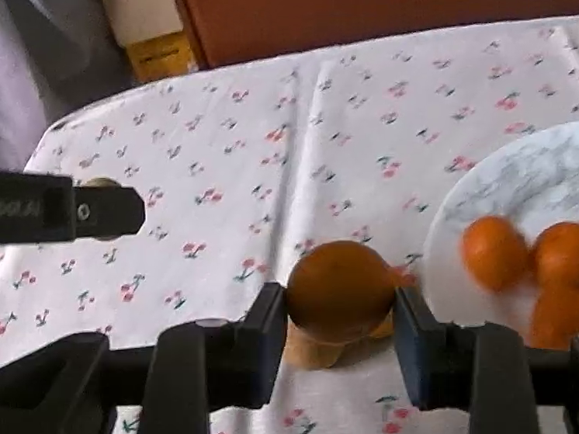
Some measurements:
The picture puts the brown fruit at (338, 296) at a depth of 135 millimetres.
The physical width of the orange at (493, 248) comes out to 26 millimetres.
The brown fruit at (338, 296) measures 26 millimetres across.
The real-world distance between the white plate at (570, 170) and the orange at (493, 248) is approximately 93 millimetres.
